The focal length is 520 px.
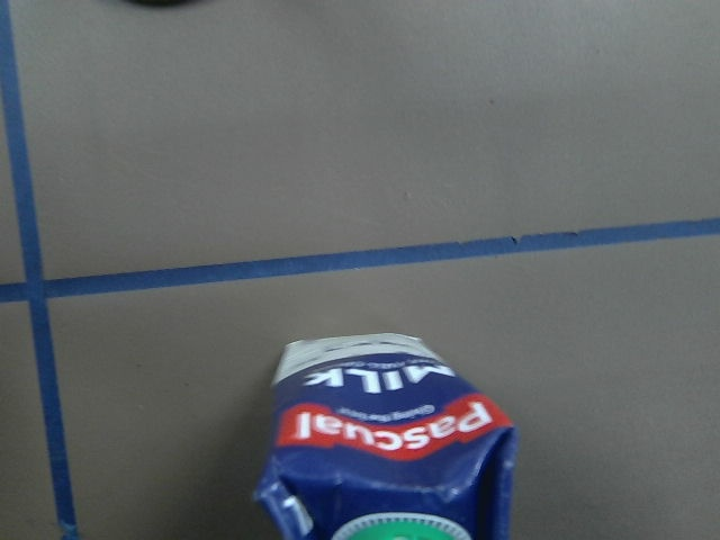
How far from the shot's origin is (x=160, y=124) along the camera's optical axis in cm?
28.4

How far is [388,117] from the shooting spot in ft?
0.96

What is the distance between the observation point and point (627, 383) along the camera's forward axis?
1.011 ft

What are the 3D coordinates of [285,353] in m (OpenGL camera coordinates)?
(-0.041, -0.044, -0.286)

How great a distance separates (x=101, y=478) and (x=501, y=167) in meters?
0.28

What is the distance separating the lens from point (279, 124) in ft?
0.94

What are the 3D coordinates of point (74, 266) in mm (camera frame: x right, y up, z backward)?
(-155, 4, -284)

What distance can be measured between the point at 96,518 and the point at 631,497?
0.31 metres

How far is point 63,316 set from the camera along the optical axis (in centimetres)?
28.5

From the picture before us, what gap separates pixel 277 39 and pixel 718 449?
35.2cm

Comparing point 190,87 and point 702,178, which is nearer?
point 190,87

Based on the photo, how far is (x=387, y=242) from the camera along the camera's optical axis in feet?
0.97

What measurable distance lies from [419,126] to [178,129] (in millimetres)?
132

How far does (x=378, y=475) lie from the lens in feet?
0.42

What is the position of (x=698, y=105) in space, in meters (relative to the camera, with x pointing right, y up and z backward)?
(0.196, 0.098, -0.303)

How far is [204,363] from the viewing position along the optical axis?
0.29 meters

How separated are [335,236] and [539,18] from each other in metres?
0.17

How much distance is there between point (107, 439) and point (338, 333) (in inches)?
5.52

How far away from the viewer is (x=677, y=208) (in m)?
0.30
